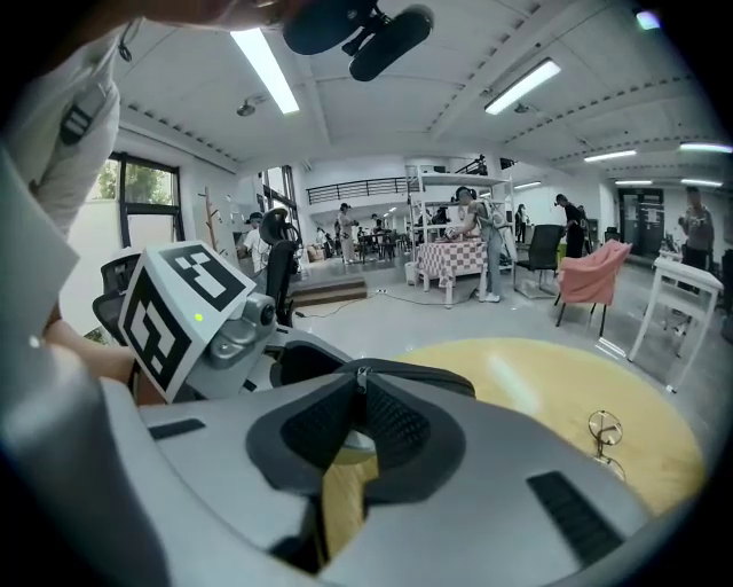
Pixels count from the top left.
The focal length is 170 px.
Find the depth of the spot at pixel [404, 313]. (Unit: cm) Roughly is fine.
Approximately 210 cm.
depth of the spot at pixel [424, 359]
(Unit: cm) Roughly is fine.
It's roughly 28 cm from the lens.
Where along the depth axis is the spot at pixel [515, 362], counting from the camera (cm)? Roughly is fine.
Roughly 22 cm.
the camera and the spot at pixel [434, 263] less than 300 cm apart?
yes
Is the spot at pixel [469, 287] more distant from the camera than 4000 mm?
no
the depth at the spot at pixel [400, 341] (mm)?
Depth: 1605 mm.
